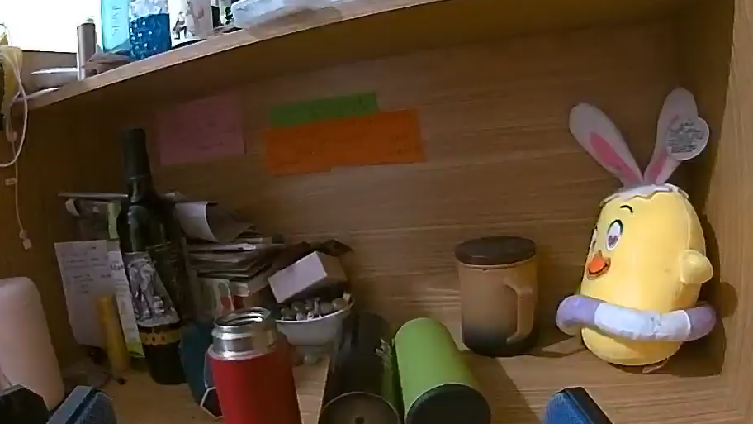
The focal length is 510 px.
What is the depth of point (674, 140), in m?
0.407
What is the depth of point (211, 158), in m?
0.693
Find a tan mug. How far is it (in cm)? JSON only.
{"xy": [499, 266], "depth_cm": 49.1}
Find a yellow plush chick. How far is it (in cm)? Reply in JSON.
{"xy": [646, 259], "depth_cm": 38.2}
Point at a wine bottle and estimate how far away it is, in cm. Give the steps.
Location: (146, 226)
Edges: (124, 262), (182, 250)
Apparent span = sqrt((182 - 124)^2 + (262 - 250)^2) = 59 px
True span ≈ 6.6 cm
Depth = focal length * true span / apparent span = 510 * 6.6 / 59 = 57.1 cm
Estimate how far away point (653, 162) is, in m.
0.436
